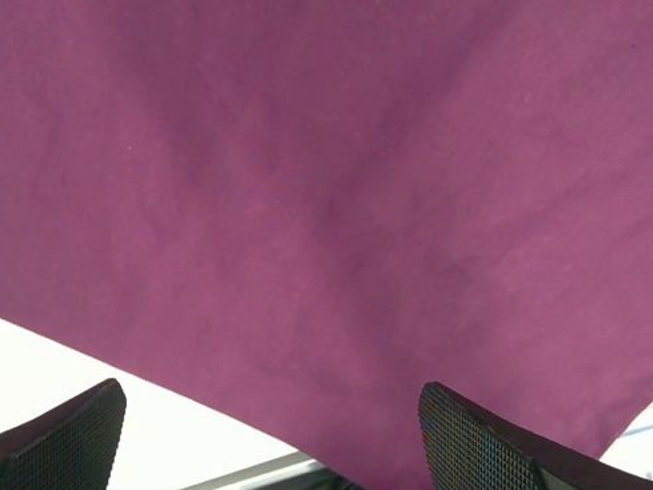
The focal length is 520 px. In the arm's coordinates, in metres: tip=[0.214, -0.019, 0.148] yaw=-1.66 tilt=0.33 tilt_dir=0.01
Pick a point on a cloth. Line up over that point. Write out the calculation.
Cloth: pixel (294, 207)
Where the gripper would land: (283, 219)
Gap right in the image ~ 0.006 m
Gap up in the image ~ 0.007 m
Image right, in the arm's axes = (cos(yaw), sin(yaw)) = (cos(-1.66), sin(-1.66)) = (-0.089, -0.996)
Image up, in the arm's axes = (-sin(yaw), cos(yaw)) = (0.996, -0.089)
Move = gap right * image right + gap up * image up = 0.006 * (-0.089, -0.996) + 0.007 * (0.996, -0.089) = (0.006, -0.007) m
Target = tip + move = (0.214, -0.019) + (0.006, -0.007) = (0.220, -0.026) m
Distance to move = sqrt(0.006**2 + (-0.007)**2) = 0.009 m
Lined up to begin with (within 0.02 m)? 0.009 < 0.02, so yes
